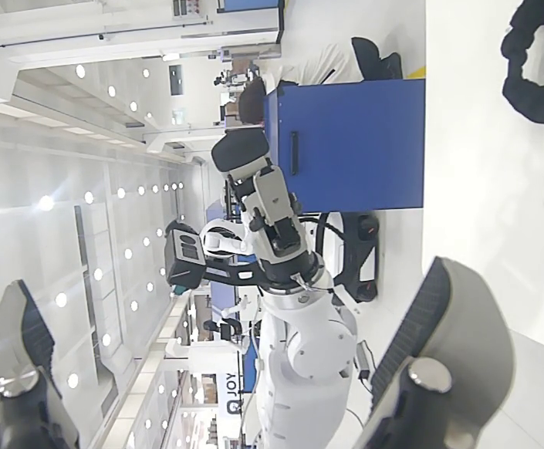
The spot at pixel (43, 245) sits 5.72 m from the camera.
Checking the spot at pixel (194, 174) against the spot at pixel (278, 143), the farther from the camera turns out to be the spot at pixel (194, 174).
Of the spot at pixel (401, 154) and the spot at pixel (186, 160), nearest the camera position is the spot at pixel (401, 154).
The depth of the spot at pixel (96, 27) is 4.81 m.
